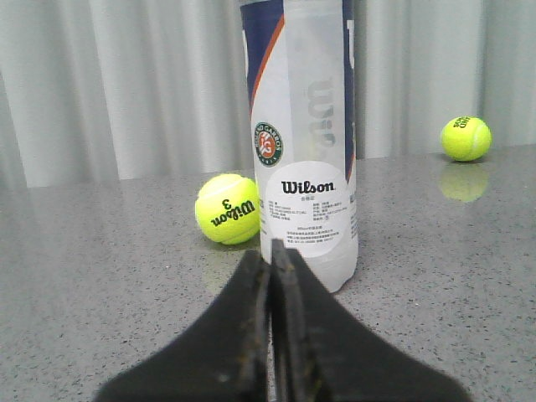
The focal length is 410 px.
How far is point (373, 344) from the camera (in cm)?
7.1
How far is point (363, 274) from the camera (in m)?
0.33
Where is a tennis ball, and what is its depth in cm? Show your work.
Location: (228, 213)
Edge pixels: (227, 173), (227, 244)
Apparent size = 244 − 173 = 71 px
Actual size ≈ 6.6 cm
Depth = focal length × actual size / apparent size = 410 × 6.6 / 71 = 38.1 cm
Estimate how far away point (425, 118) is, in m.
0.68
